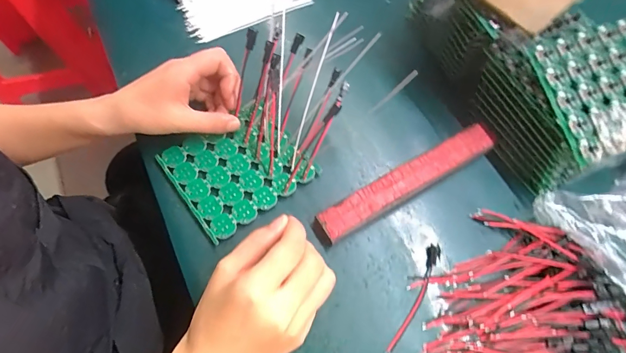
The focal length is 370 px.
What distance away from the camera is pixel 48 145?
35.7cm

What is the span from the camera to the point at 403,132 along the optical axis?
394 millimetres

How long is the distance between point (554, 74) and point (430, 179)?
0.134 m

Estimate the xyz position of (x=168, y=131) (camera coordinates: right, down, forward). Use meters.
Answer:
(-0.132, -0.041, 0.337)

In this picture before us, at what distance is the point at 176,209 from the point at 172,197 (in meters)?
0.012

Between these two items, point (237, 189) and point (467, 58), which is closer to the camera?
point (237, 189)

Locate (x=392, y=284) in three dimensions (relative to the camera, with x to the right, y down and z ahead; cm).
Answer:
(6.9, 9.4, 32.1)

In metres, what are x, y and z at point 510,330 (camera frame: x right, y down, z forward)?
(0.156, 0.122, 0.291)

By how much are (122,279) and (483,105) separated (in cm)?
41.5

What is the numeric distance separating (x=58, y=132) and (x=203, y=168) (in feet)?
0.458

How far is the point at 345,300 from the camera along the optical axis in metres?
0.318

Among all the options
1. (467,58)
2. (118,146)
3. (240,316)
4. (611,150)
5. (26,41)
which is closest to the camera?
(240,316)

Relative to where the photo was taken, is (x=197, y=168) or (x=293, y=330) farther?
(x=197, y=168)

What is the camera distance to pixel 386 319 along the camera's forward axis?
0.307 meters

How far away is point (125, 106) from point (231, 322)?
0.217m

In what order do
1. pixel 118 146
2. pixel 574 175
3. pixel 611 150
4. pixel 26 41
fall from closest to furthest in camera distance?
pixel 611 150 < pixel 574 175 < pixel 118 146 < pixel 26 41

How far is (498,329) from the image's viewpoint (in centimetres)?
29.2

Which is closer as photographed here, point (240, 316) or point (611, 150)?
point (240, 316)

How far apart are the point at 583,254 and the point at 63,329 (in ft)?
1.379

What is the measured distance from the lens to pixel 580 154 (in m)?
0.299

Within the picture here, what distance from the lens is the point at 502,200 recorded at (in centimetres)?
35.7

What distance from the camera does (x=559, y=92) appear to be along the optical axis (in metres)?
0.308

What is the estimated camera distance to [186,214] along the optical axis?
339 mm
